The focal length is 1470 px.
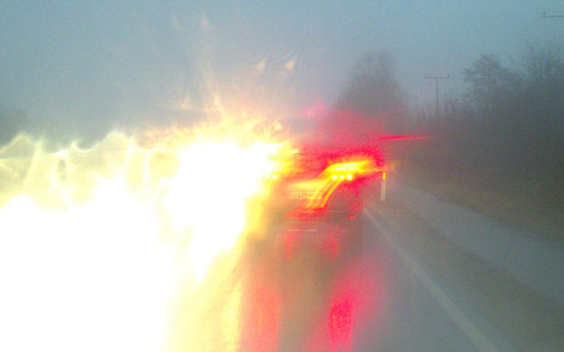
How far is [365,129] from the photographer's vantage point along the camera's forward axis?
69.5ft

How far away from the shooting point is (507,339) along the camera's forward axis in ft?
39.4

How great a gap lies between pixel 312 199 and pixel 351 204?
1.88 feet

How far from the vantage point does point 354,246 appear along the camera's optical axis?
2112cm

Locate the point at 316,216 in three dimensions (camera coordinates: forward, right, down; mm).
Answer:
(21007, 493, 580)

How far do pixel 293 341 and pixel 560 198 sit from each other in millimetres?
16025

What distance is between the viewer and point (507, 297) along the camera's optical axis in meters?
16.3

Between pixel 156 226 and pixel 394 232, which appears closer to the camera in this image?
pixel 394 232

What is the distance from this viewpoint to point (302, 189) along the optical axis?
69.1 feet

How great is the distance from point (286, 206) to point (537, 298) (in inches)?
226

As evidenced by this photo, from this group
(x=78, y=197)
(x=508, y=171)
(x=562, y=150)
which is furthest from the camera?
(x=508, y=171)

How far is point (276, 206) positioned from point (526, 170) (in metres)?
28.4

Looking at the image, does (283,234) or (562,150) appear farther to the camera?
(562,150)

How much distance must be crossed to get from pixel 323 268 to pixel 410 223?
1.41 meters

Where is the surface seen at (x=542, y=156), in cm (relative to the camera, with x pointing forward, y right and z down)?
(4345, 773, -59)

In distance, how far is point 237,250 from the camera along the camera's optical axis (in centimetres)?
2119

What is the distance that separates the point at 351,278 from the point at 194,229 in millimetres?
2348

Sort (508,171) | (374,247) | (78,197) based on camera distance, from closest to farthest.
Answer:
(374,247) → (78,197) → (508,171)

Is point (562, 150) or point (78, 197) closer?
point (78, 197)

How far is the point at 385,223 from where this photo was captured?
2118cm

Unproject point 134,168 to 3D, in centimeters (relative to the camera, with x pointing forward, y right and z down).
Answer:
(2535, -253, -14)

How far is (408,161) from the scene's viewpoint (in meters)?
44.2

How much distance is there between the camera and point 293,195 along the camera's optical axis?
2102cm
